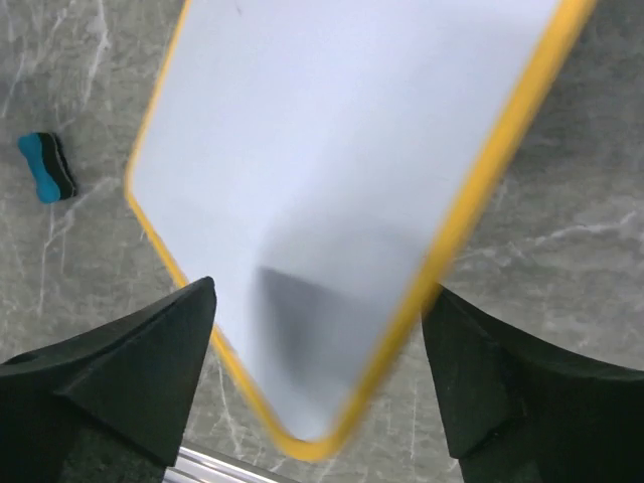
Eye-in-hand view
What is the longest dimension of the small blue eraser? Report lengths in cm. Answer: 7.1 cm
